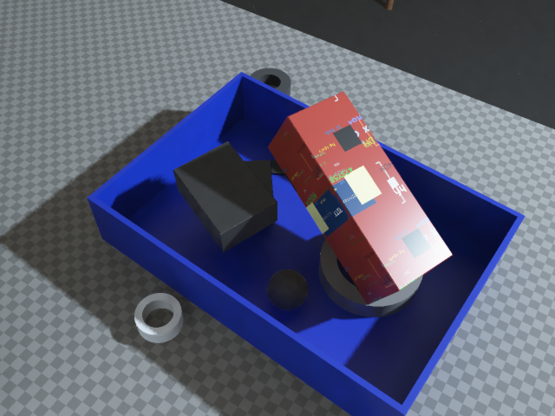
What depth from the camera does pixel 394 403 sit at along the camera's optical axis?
1.626 ft

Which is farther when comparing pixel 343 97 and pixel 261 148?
pixel 261 148

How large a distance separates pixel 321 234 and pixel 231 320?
15.8 centimetres

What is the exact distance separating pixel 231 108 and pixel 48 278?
1.003 feet

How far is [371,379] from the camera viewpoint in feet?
1.912

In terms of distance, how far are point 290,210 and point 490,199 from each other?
0.225 meters

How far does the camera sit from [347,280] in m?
0.624

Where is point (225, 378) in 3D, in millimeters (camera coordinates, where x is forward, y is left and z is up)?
(584, 52, -168)

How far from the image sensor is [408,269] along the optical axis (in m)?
0.550

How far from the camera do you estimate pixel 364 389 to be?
0.506 meters

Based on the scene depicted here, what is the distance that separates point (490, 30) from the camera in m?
2.432

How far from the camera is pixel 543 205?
0.726 m

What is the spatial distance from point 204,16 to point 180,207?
0.391 metres

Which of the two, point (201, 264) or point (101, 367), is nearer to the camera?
point (101, 367)

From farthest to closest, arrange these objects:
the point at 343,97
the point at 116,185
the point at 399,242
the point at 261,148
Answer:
the point at 261,148, the point at 116,185, the point at 343,97, the point at 399,242

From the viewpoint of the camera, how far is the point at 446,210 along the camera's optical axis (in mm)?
680

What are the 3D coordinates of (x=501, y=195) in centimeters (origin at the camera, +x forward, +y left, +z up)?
(73.5, -27.8, 1.6)
